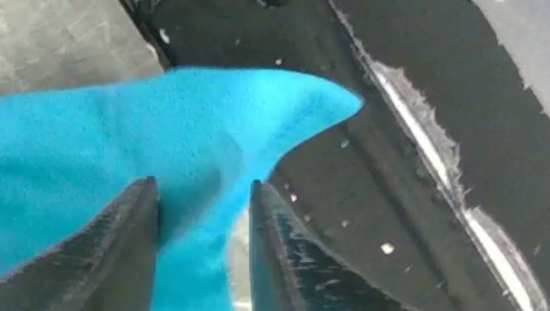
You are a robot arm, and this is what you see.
Question: Is the spot at (x=365, y=298) at a shallower depth than the spot at (x=451, y=209)? True or false?
Answer: true

Question: Let me know the depth of the spot at (x=363, y=182).
Answer: approx. 9.7in

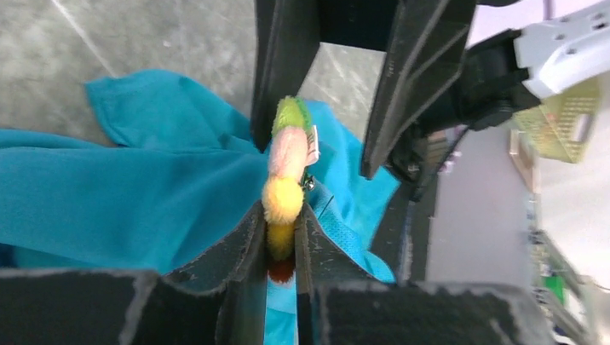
Question: Let me know the depth of the spot at (x=464, y=117).
Answer: approx. 16.9in

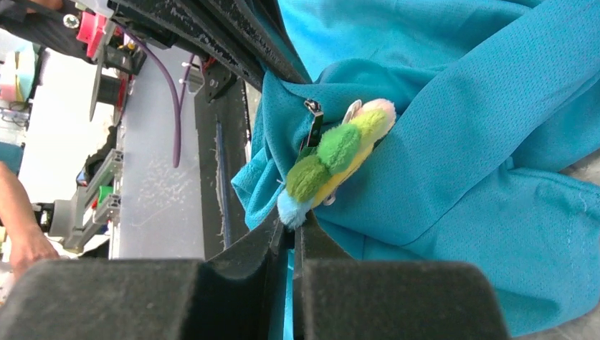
Question: Let me know the depth of the spot at (x=339, y=206).
Answer: approx. 6.4in

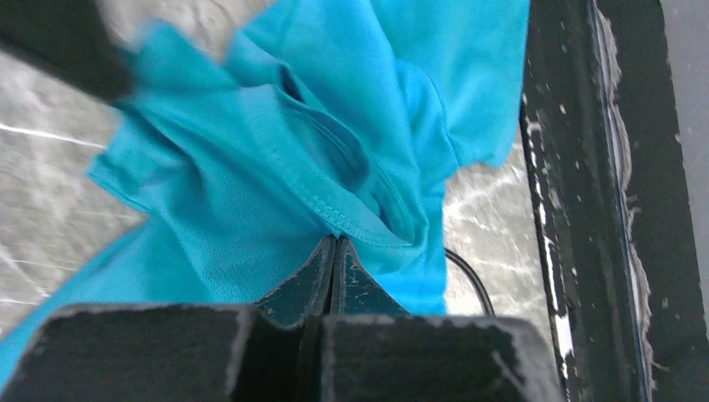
Question: Let me know the depth of the spot at (x=181, y=328).
Answer: approx. 1.3in

